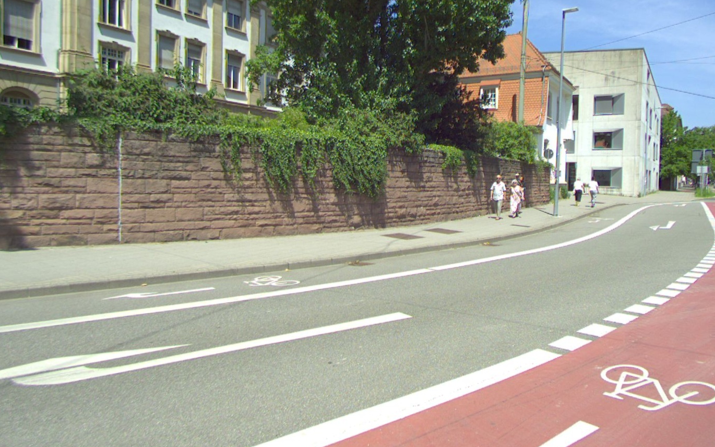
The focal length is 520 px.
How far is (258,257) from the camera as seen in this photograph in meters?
9.76

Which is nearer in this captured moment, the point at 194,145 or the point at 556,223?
the point at 194,145

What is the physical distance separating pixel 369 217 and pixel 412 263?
4848 millimetres

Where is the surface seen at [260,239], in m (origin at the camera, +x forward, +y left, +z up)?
(11.83, 2.21, -0.34)

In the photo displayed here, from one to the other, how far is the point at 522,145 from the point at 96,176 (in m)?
20.2

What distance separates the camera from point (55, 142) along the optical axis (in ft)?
32.4

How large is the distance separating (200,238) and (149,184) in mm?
1595

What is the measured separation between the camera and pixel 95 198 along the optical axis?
33.8 ft

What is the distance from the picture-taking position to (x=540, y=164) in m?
28.2

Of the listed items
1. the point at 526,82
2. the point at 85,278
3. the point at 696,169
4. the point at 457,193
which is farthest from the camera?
the point at 696,169

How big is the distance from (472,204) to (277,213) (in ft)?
31.9

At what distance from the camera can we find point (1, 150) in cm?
942

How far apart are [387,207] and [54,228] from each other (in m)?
8.58

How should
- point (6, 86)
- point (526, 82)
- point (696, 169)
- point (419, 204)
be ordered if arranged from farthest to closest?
1. point (696, 169)
2. point (526, 82)
3. point (6, 86)
4. point (419, 204)

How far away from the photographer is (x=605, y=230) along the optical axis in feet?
56.0

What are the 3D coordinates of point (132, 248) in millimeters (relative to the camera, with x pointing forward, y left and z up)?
(10078, 4340, -463)

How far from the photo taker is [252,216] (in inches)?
482

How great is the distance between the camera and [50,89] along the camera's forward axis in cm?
2768

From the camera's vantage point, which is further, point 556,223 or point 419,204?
point 556,223

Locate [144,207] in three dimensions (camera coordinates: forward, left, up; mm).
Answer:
(10821, 4439, 337)

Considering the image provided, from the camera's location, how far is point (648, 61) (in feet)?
166

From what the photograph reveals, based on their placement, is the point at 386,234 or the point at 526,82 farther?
the point at 526,82

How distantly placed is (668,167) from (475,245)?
247ft
